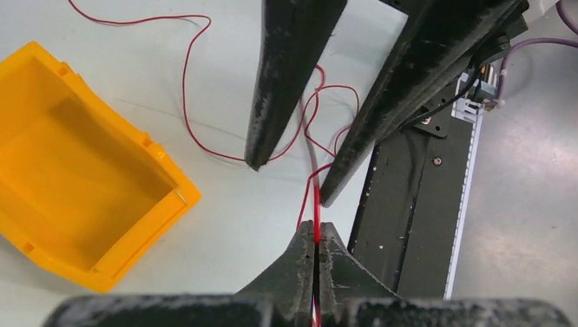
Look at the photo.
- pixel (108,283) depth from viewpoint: 32.6 centimetres.
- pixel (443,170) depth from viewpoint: 44.4 centimetres.
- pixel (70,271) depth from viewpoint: 29.8 centimetres.
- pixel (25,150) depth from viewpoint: 37.2 centimetres.
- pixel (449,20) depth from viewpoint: 8.5 centimetres.
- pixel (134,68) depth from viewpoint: 41.4 centimetres.
